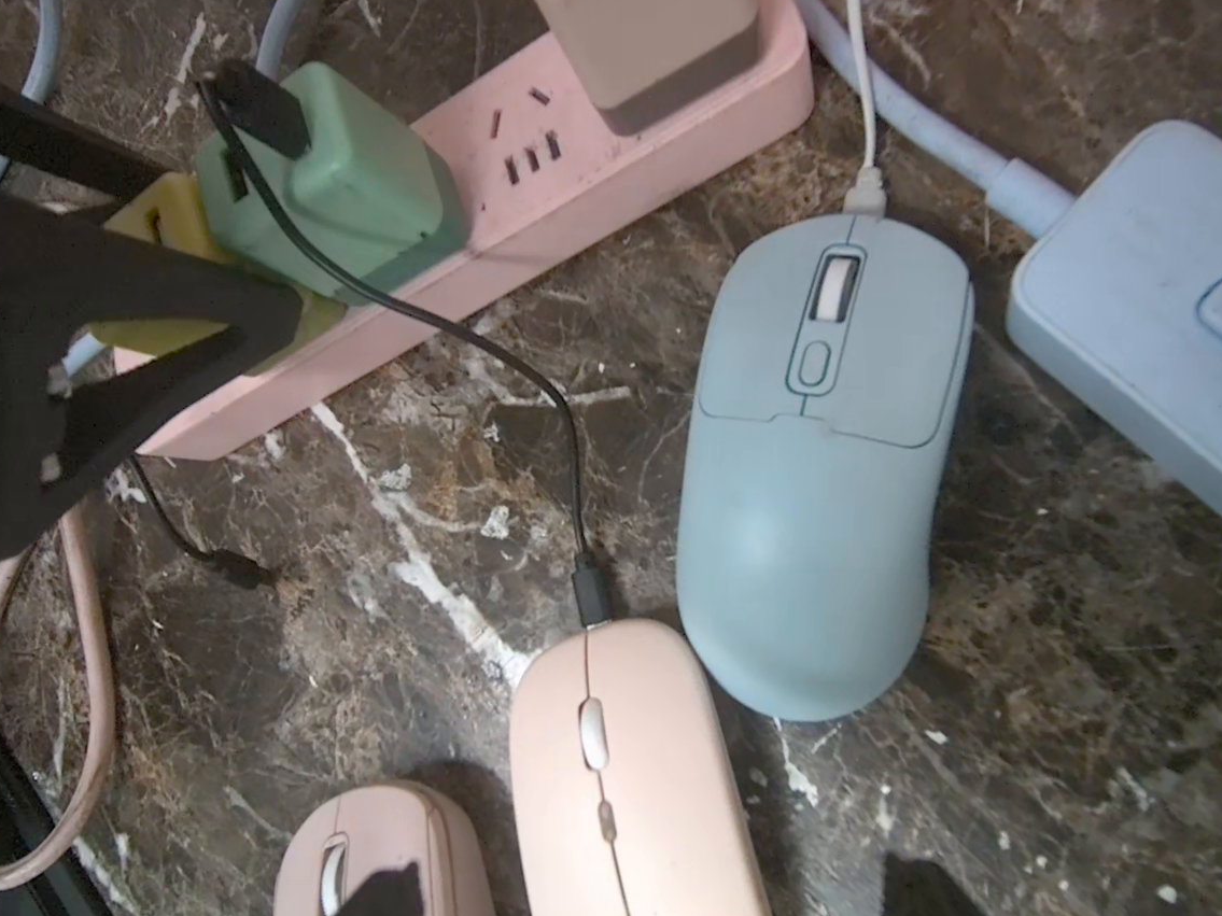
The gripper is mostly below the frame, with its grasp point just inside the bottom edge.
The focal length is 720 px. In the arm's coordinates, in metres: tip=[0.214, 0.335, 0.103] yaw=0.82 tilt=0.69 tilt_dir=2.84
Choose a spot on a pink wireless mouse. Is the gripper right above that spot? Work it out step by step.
Pink wireless mouse: pixel (655, 857)
Where the gripper would land: (779, 765)
Offset right in the image ≈ -0.025 m
Offset up in the image ≈ -0.016 m
Image right, in the arm's axes = (cos(yaw), sin(yaw)) = (cos(0.82), sin(0.82)) = (0.682, 0.731)
Image up, in the arm's axes = (-sin(yaw), cos(yaw)) = (-0.731, 0.682)
Move = offset right * image right + offset up * image up = -0.025 * (0.682, 0.731) + (-0.016) * (-0.731, 0.682) = (-0.005, -0.029) m
New position = tip + move = (0.214, 0.335) + (-0.005, -0.029) = (0.209, 0.306) m
Distance to move = sqrt((-0.005)^2 + (-0.029)^2) = 0.029 m
Lined up (within 0.02 m)? 0.029 >= 0.02, so no
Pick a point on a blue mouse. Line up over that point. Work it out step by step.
Blue mouse: pixel (827, 478)
Where the gripper would land: (779, 765)
Offset right in the image ≈ 0.017 m
Offset up in the image ≈ 0.061 m
Image right, in the arm's axes = (cos(yaw), sin(yaw)) = (cos(0.82), sin(0.82)) = (0.682, 0.731)
Image up, in the arm's axes = (-sin(yaw), cos(yaw)) = (-0.731, 0.682)
Move = offset right * image right + offset up * image up = 0.017 * (0.682, 0.731) + 0.061 * (-0.731, 0.682) = (-0.033, 0.054) m
New position = tip + move = (0.214, 0.335) + (-0.033, 0.054) = (0.181, 0.389) m
Distance to move = sqrt((-0.033)^2 + 0.054^2) = 0.063 m
Lined up before moving (within 0.02 m)? 0.063 >= 0.02, so no
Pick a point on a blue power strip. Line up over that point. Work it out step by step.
Blue power strip: pixel (1190, 322)
Where the gripper would land: (779, 765)
Offset right in the image ≈ 0.084 m
Offset up in the image ≈ 0.086 m
Image right, in the arm's axes = (cos(yaw), sin(yaw)) = (cos(0.82), sin(0.82)) = (0.682, 0.731)
Image up, in the arm's axes = (-sin(yaw), cos(yaw)) = (-0.731, 0.682)
Move = offset right * image right + offset up * image up = 0.084 * (0.682, 0.731) + 0.086 * (-0.731, 0.682) = (-0.006, 0.120) m
New position = tip + move = (0.214, 0.335) + (-0.006, 0.120) = (0.208, 0.455) m
Distance to move = sqrt((-0.006)^2 + 0.120^2) = 0.120 m
Lined up before moving (within 0.02 m)? 0.120 >= 0.02, so no
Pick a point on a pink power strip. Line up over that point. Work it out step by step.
Pink power strip: pixel (630, 153)
Where the gripper would land: (779, 765)
Offset right in the image ≈ -0.029 m
Offset up in the image ≈ 0.140 m
Image right, in the arm's axes = (cos(yaw), sin(yaw)) = (cos(0.82), sin(0.82)) = (0.682, 0.731)
Image up, in the arm's axes = (-sin(yaw), cos(yaw)) = (-0.731, 0.682)
Move = offset right * image right + offset up * image up = -0.029 * (0.682, 0.731) + 0.140 * (-0.731, 0.682) = (-0.122, 0.074) m
New position = tip + move = (0.214, 0.335) + (-0.122, 0.074) = (0.092, 0.409) m
Distance to move = sqrt((-0.122)^2 + 0.074^2) = 0.143 m
Lined up before moving (within 0.02 m)? 0.143 >= 0.02, so no
